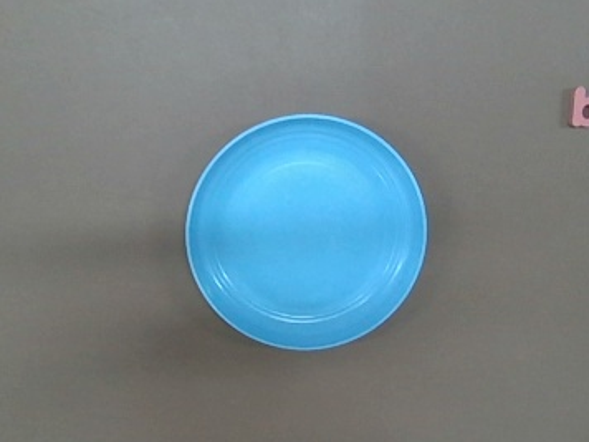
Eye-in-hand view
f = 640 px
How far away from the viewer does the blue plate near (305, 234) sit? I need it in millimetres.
The depth is 543 mm.
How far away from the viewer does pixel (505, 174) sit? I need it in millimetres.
The depth is 556 mm.
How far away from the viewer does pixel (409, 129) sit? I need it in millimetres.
The depth is 542 mm.
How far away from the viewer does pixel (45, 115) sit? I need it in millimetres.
The depth is 514 mm.
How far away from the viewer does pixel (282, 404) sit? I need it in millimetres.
The depth is 579 mm.
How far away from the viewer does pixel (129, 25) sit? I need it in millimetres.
The depth is 507 mm.
